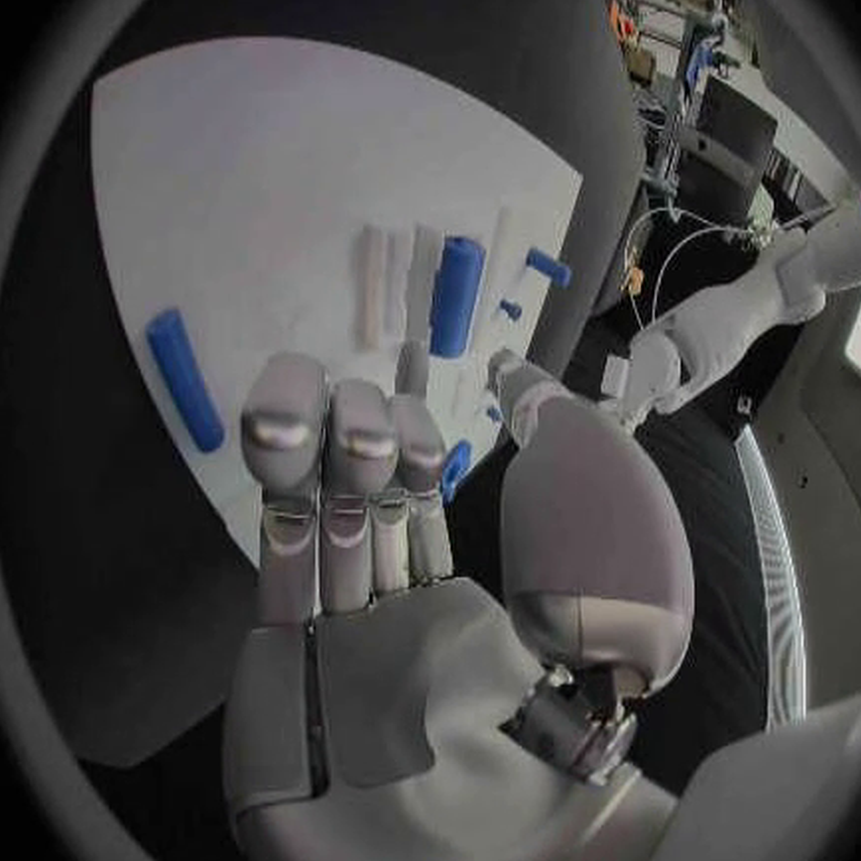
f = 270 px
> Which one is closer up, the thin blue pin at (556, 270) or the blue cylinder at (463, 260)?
the blue cylinder
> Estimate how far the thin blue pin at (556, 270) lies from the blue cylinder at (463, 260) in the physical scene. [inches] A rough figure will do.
approx. 5in
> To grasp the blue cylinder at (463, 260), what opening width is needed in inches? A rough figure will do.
approx. 1in
